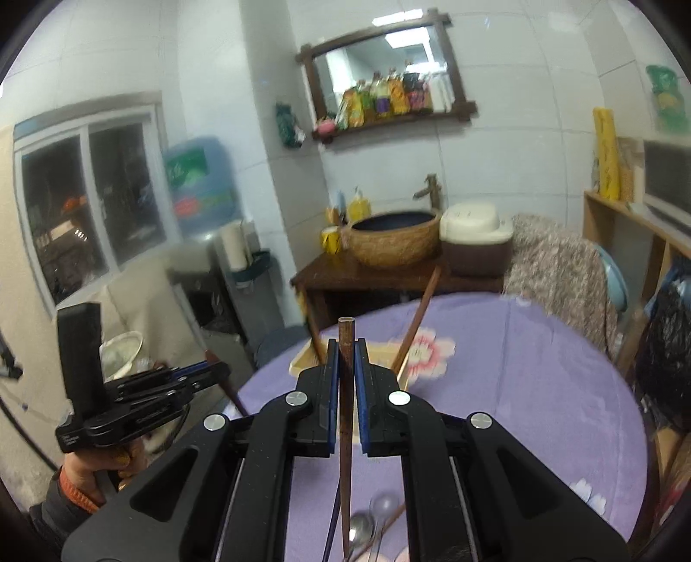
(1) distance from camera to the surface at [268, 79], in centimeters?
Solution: 86.1
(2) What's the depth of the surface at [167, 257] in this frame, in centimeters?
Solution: 99.9
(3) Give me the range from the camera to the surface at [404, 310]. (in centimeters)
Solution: 63.0
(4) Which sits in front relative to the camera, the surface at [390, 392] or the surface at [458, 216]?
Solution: surface at [390, 392]
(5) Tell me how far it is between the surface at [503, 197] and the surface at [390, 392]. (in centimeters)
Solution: 119.3
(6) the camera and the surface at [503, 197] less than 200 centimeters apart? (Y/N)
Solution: Y
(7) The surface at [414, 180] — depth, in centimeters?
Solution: 111.8
